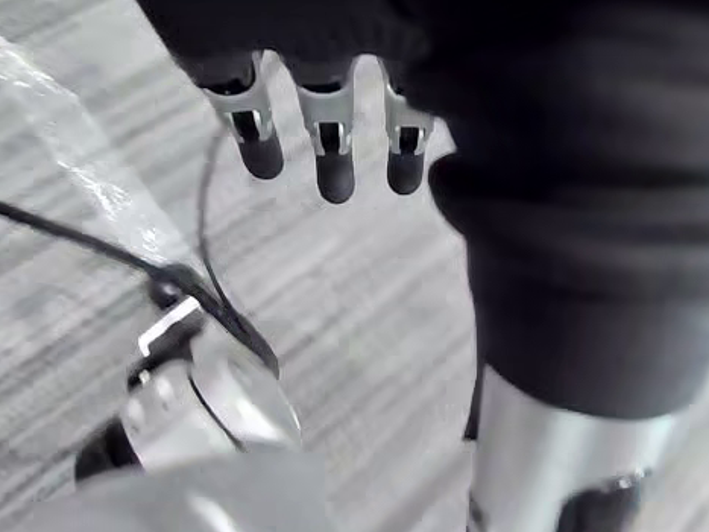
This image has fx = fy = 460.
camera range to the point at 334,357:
0.543 meters
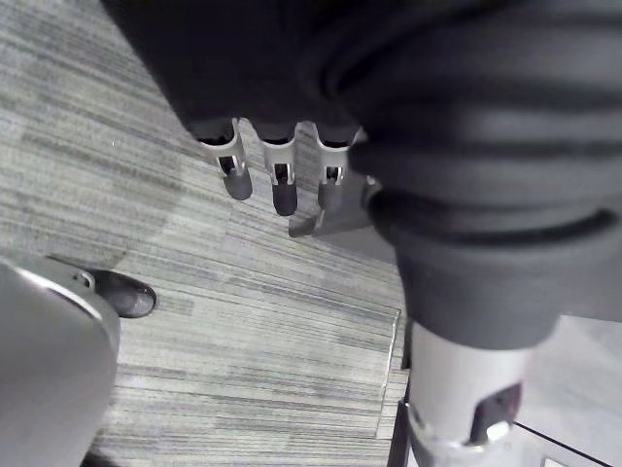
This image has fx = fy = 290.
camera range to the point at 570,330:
0.516 meters
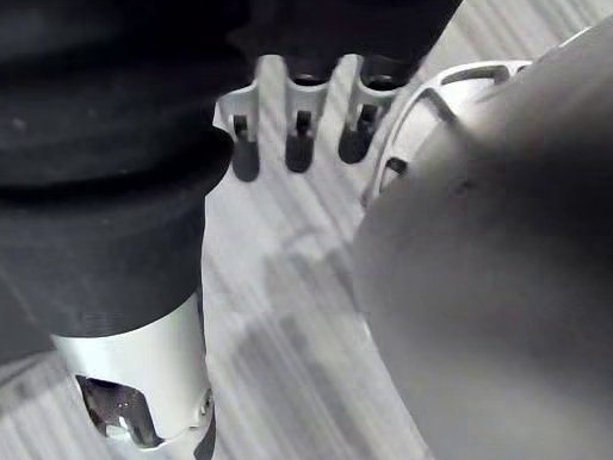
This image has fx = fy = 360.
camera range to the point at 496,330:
0.093 meters
